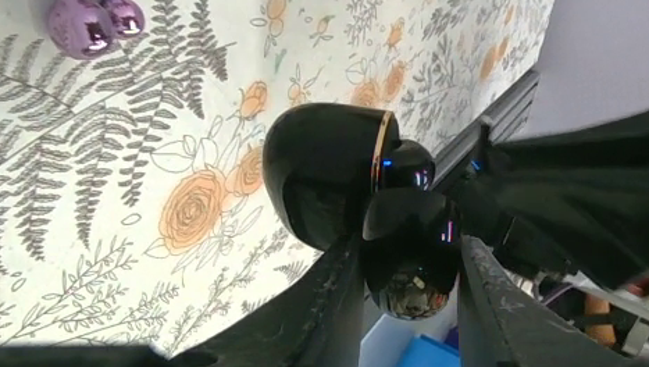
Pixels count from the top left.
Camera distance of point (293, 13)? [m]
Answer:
0.286
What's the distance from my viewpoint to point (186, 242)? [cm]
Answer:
28.6
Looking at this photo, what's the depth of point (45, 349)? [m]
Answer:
0.038
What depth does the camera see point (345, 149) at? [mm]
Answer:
129
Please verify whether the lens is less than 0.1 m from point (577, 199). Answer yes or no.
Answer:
No.
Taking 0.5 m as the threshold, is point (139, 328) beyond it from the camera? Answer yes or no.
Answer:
No.
